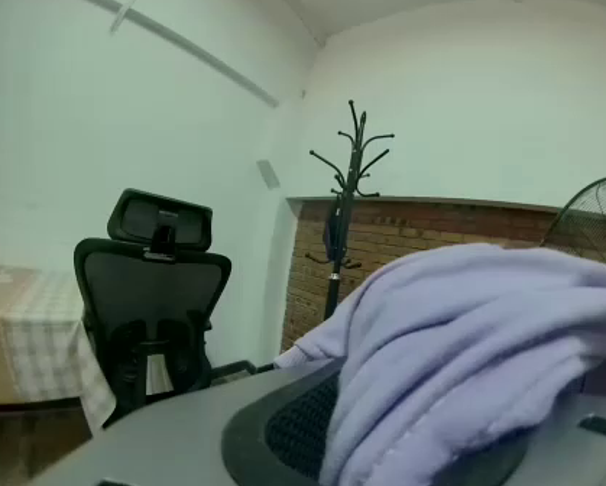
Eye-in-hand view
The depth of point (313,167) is 1.50m.
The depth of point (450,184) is 0.86m.
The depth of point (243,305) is 1.64m.
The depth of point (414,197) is 0.99m.
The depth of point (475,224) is 0.85m.
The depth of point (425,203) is 1.05m.
